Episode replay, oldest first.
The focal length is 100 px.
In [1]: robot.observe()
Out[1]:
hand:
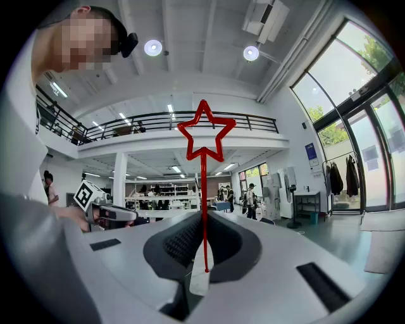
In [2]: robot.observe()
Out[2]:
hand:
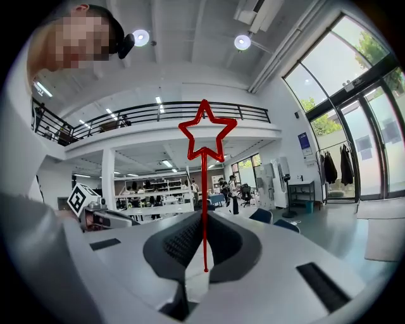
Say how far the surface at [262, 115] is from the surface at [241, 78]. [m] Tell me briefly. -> About 2.36 m apart.
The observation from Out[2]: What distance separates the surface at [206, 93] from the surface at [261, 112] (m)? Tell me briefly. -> About 2.45 m, straight-line.
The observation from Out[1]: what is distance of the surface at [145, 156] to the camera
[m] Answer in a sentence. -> It's about 3.59 m away.
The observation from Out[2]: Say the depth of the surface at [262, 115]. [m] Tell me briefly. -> Around 3.48 m.
